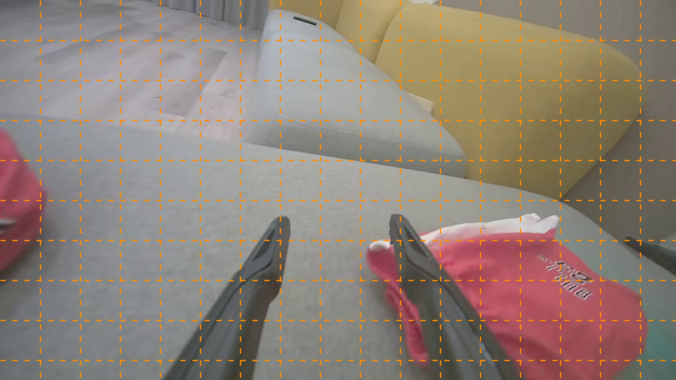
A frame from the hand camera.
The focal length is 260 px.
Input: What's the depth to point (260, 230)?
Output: 216 mm
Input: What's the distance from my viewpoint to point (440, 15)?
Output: 1011 mm
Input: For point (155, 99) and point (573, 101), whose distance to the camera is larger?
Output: Point (155, 99)
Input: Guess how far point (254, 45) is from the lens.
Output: 2448 mm
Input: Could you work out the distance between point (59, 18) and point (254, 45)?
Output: 1403 mm
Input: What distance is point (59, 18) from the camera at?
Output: 1573 mm
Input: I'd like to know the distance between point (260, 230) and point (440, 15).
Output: 1207 mm
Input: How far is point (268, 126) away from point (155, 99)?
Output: 919 mm
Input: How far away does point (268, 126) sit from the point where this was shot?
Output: 544 mm
